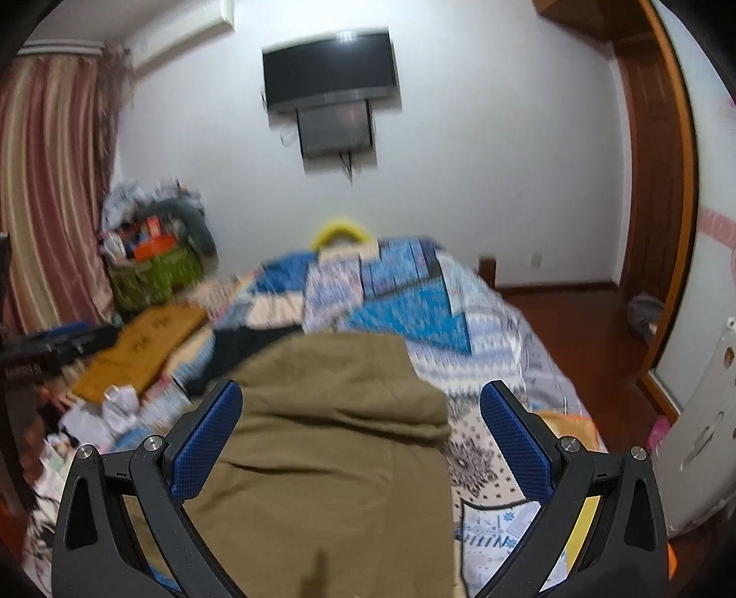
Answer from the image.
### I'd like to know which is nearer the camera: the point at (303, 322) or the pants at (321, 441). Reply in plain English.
It looks like the pants at (321, 441) is nearer.

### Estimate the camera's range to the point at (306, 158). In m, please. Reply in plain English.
1.471 meters from the camera.

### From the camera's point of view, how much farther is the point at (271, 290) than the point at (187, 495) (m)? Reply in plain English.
Just about 0.787 meters.

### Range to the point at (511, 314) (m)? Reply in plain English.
Estimated at 0.594 meters.

